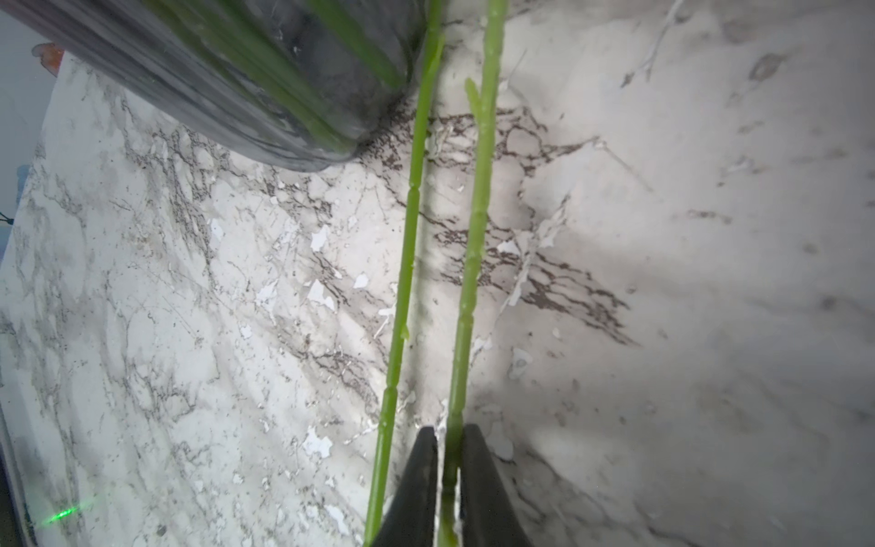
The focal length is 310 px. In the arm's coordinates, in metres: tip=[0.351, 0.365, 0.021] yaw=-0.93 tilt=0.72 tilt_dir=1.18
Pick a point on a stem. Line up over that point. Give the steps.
Stem: pixel (463, 350)
Spot straight below the gripper: (443, 444)
Gap right in the picture ≈ 0.006 m
Gap up in the picture ≈ 0.028 m
Picture right, in the arm's axes = (cos(yaw), sin(yaw)) = (cos(-0.93), sin(-0.93)) = (0.598, -0.802)
Picture up, in the arm's axes = (-sin(yaw), cos(yaw)) = (0.802, 0.598)
Move = gap right * picture right + gap up * picture up = 0.006 * (0.598, -0.802) + 0.028 * (0.802, 0.598) = (0.026, 0.012) m
Goal = tip + move = (0.351, 0.365) + (0.026, 0.012) = (0.377, 0.377) m
Distance to move = sqrt(0.026^2 + 0.012^2) = 0.029 m
Lined up already (within 0.02 m)? 0.029 >= 0.02, so no
